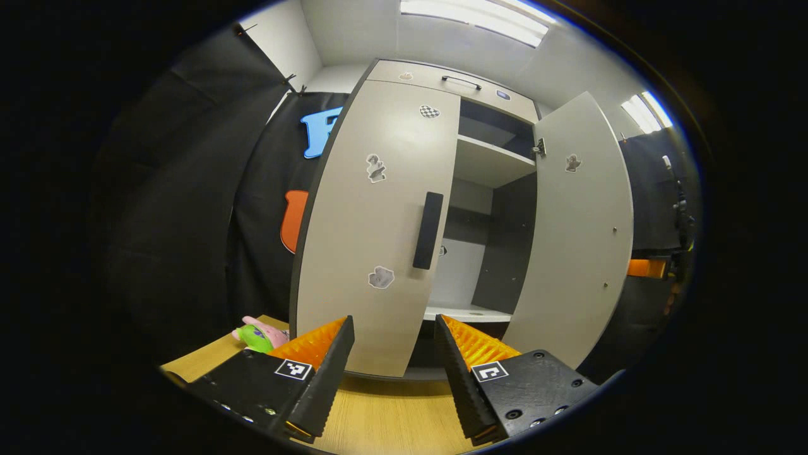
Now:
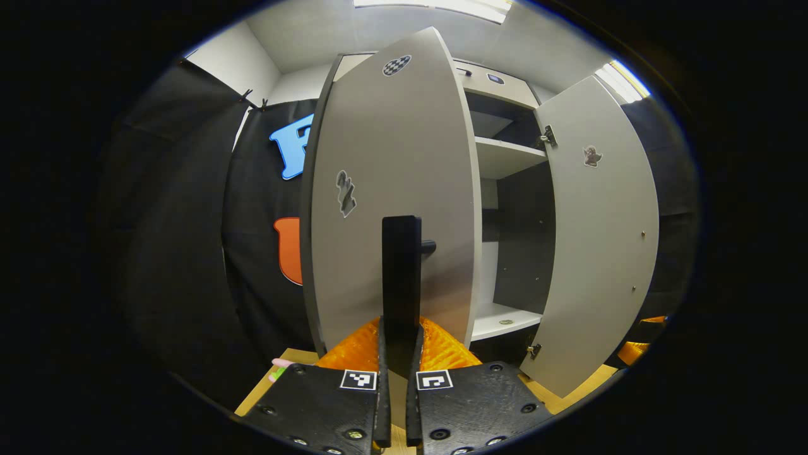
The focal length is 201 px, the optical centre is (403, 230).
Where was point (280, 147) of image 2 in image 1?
[308, 130]
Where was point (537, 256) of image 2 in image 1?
[516, 257]
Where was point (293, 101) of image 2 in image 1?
[328, 92]
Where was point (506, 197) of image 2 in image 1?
[499, 204]
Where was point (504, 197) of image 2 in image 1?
[498, 204]
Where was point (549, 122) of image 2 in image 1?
[543, 135]
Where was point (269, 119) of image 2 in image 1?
[304, 104]
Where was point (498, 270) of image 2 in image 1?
[479, 272]
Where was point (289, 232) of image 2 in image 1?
[297, 203]
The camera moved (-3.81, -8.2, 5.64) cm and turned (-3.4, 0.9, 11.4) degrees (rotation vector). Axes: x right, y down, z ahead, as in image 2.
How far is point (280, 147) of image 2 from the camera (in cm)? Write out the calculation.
In image 1: (308, 130)
Lens distortion: too large to triangulate
Depth ≈ 65.3 cm
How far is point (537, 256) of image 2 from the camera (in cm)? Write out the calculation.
In image 1: (516, 257)
Lens distortion: too large to triangulate
Depth ≈ 42.5 cm
